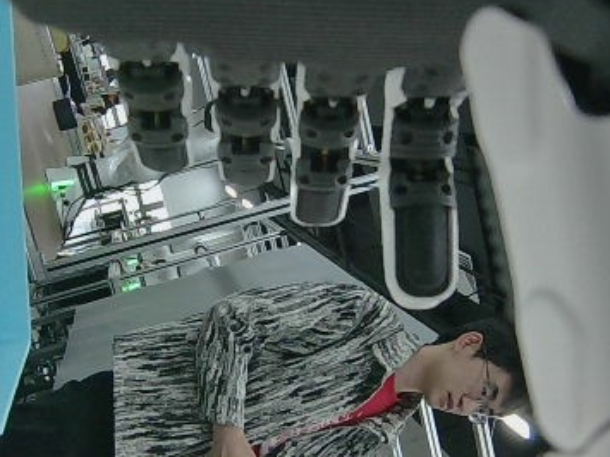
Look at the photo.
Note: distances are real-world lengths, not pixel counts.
A straight line from the spot at pixel (317, 418) to the spot at pixel (605, 426) would be 1.61 m long.
Of the spot at pixel (605, 426) and the spot at pixel (349, 371), the one farther from the camera is the spot at pixel (349, 371).
The range from the camera to the spot at pixel (469, 81) is 0.08 m.
From where the picture was taken, the spot at pixel (317, 418) is about 1.64 m away.
The Euclidean distance from the spot at pixel (469, 81) to the spot at pixel (349, 371) measures 1.64 m.
